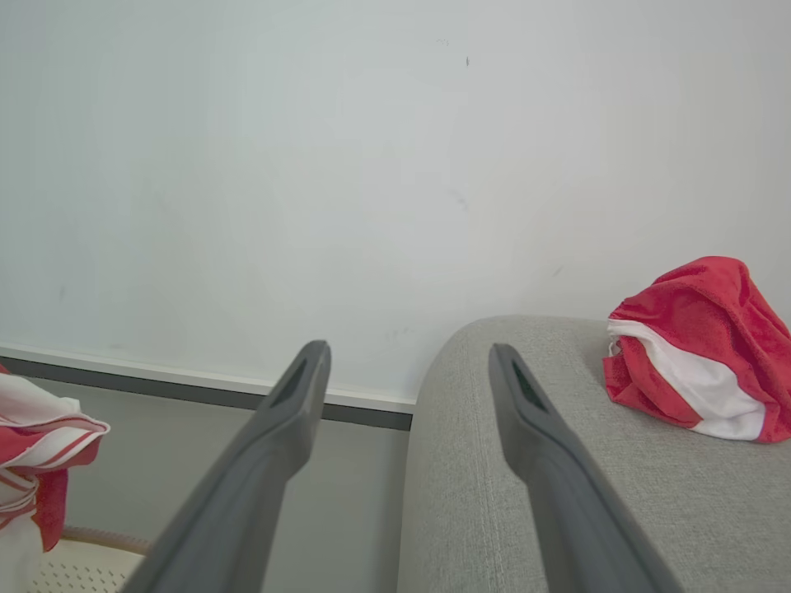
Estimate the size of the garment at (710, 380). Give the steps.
Physical size ≈ 12.4 cm
Endpoints: (648, 288), (751, 440)
Size in the image = sqrt((751 - 648)^2 + (440 - 288)^2) = 184 px
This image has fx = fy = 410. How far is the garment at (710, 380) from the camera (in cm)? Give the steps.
Depth = focal length * physical size / size in the image = 410 * 12.4 / 184 = 27.6 cm
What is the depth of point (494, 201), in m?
0.532
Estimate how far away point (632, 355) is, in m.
0.301
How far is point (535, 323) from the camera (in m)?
0.442
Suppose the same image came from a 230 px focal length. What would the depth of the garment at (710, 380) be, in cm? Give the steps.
Depth = focal length * physical size / size in the image = 230 * 12.4 / 184 = 15.5 cm
